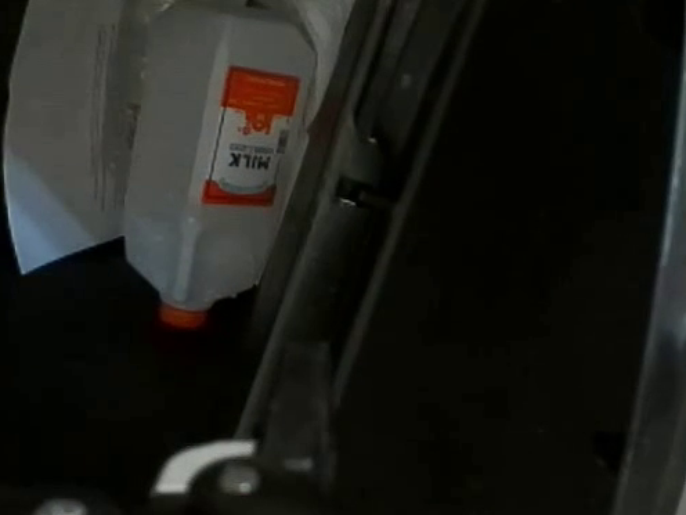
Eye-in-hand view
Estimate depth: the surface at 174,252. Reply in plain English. Along the camera's viewing axis, the surface at 174,252 is 31 in out.
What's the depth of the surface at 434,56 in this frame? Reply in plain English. Looking through the camera, the surface at 434,56 is about 18 in away.
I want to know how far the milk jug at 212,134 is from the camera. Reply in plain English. From where the picture was taken, the milk jug at 212,134 is about 29 in away.
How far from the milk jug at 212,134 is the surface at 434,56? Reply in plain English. The Euclidean distance from the surface at 434,56 to the milk jug at 212,134 measures 13 in.
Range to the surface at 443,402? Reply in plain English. From where the picture was taken, the surface at 443,402 is about 15 in away.
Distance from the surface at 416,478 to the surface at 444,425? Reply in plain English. From the surface at 444,425 to the surface at 416,478 it is 1 in.
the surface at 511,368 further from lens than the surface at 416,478 No
